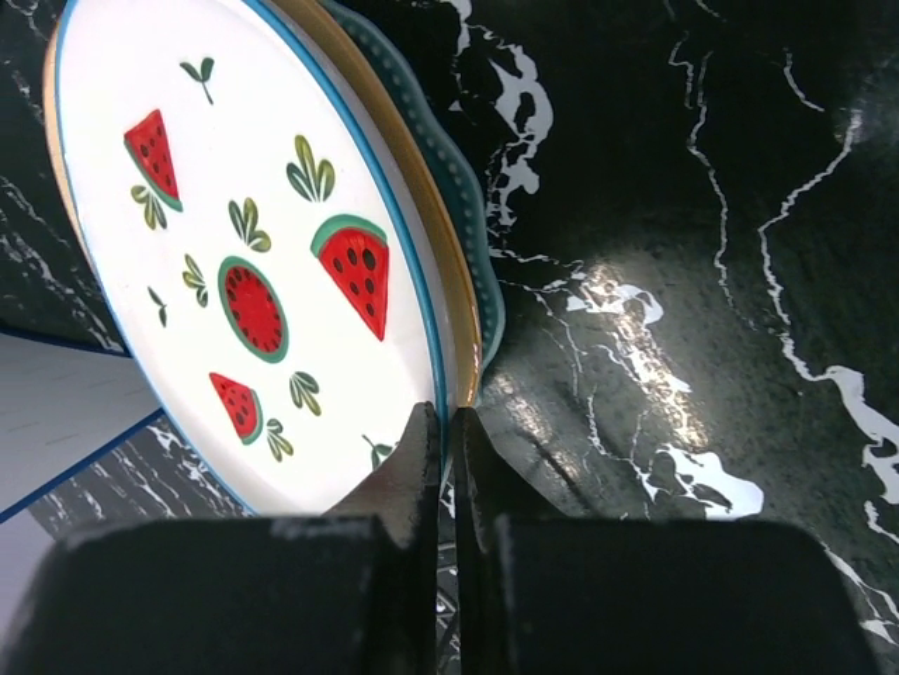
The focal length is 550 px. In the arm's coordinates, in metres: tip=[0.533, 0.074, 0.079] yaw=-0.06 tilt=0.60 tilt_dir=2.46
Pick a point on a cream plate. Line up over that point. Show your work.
Cream plate: pixel (263, 260)
Where the gripper would land: (537, 317)
Offset right in the picture ≈ -0.079 m
Offset up in the picture ≈ 0.025 m
Picture right, in the arm's axes = (cos(yaw), sin(yaw)) = (cos(-0.06), sin(-0.06)) = (0.998, -0.060)
Picture up, in the arm's axes = (-sin(yaw), cos(yaw)) = (0.060, 0.998)
Move = offset right × picture right + offset up × picture up = -0.079 × (0.998, -0.060) + 0.025 × (0.060, 0.998) = (-0.077, 0.030) m
Goal = tip + move = (0.533, 0.074) + (-0.077, 0.030) = (0.456, 0.104) m
Distance to move = √((-0.077)² + 0.030²) = 0.083 m
Lined up before the move (within 0.02 m)? 0.083 ≥ 0.02, so no
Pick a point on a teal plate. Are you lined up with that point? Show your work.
Teal plate: pixel (451, 169)
Where the gripper would land: (537, 317)
Offset right in the picture ≈ -0.010 m
Offset up in the picture ≈ 0.060 m
Picture right, in the arm's axes = (cos(yaw), sin(yaw)) = (cos(-0.06), sin(-0.06)) = (0.998, -0.060)
Picture up, in the arm's axes = (-sin(yaw), cos(yaw)) = (0.060, 0.998)
Move = offset right × picture right + offset up × picture up = -0.010 × (0.998, -0.060) + 0.060 × (0.060, 0.998) = (-0.006, 0.060) m
Goal = tip + move = (0.533, 0.074) + (-0.006, 0.060) = (0.527, 0.134) m
Distance to move = √((-0.006)² + 0.060²) = 0.060 m
Lined up (within 0.02 m)? 0.060 ≥ 0.02, so no
